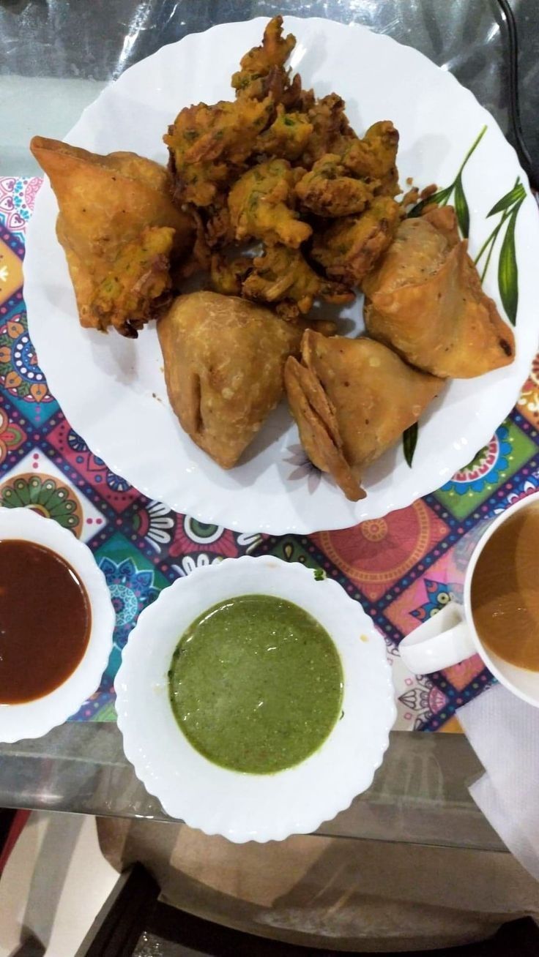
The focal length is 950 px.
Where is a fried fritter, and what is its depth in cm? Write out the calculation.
Location: (289, 282)
Edges: (251, 272), (352, 298)
Apparent size = √((352 − 251)² + (298 − 272)²) = 104 px
Physical size ≈ 4.6 cm
Distance = focal length × physical size ÷ apparent size = 950 × 4.6 ÷ 104 = 42.0 cm
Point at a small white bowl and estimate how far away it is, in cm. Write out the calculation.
Location: (236, 789)
Edges: (164, 590), (333, 814)
Apparent size = √((333 − 164)² + (814 − 590)²) = 281 px
Physical size ≈ 13.2 cm
Distance = focal length × physical size ÷ apparent size = 950 × 13.2 ÷ 281 = 44.6 cm
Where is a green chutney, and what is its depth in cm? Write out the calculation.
Location: (255, 683)
Edges: (242, 595), (270, 773)
Apparent size = √((270 − 242)² + (773 − 595)²) = 180 px
Physical size ≈ 8.7 cm
Distance = focal length × physical size ÷ apparent size = 950 × 8.7 ÷ 180 = 45.9 cm
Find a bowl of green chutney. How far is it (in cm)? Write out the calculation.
Location: (255, 699)
Edges: (244, 556), (264, 841)
Apparent size = √((264 − 244)² + (841 − 556)²) = 286 px
Physical size ≈ 13.7 cm
Distance = focal length × physical size ÷ apparent size = 950 × 13.7 ÷ 286 = 45.5 cm
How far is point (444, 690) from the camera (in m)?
0.47
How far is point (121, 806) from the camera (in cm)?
50.2
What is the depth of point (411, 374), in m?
0.44
